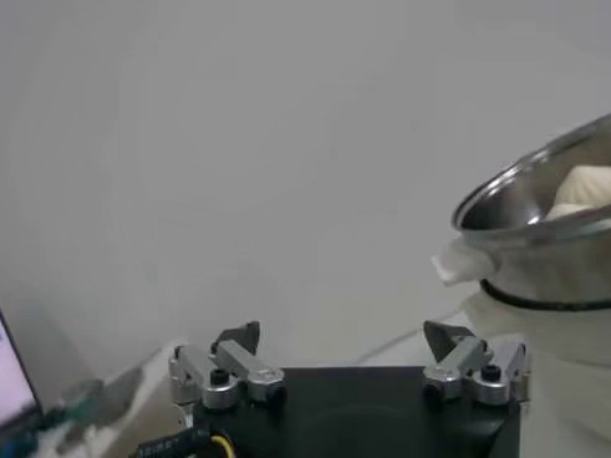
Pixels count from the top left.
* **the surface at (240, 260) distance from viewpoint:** 29 in.
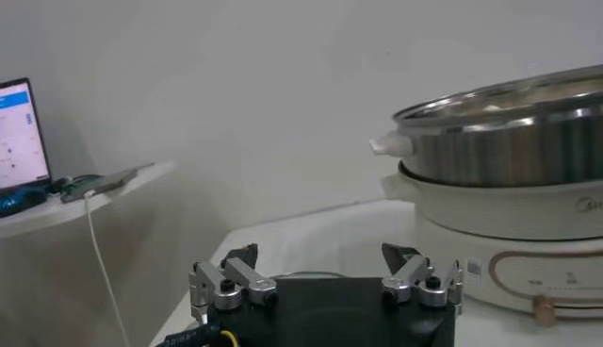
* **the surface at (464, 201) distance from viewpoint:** 12 in.
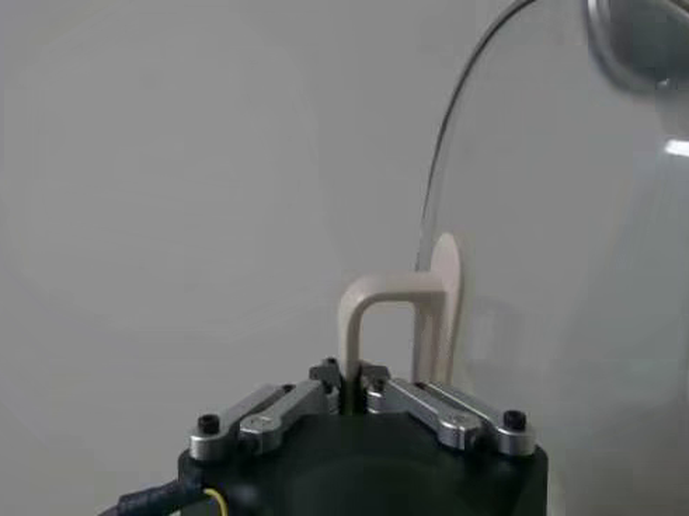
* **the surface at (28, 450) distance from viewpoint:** 32 in.
